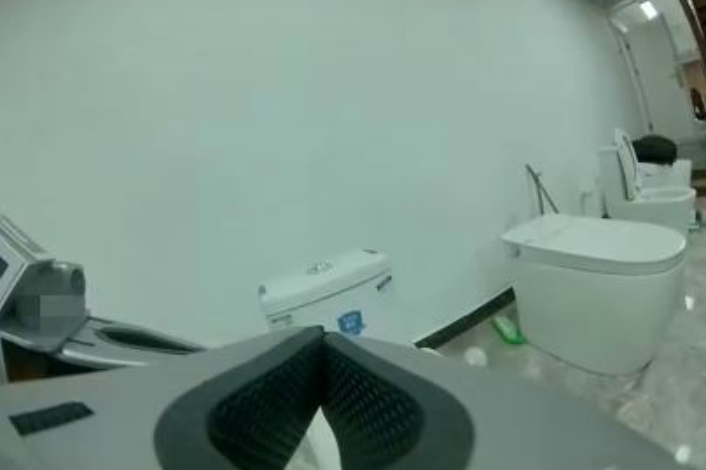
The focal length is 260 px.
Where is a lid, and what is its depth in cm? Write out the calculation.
Location: (329, 276)
Endpoints: (263, 302), (385, 256)
Size in pixels = √((385 − 263)² + (302 − 256)²) = 130 px
Actual size ≈ 31.5 cm
Depth = focal length × actual size / size in pixels = 260 × 31.5 / 130 = 63.0 cm
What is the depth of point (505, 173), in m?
1.267
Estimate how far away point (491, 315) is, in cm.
120.5
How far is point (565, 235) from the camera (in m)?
0.795
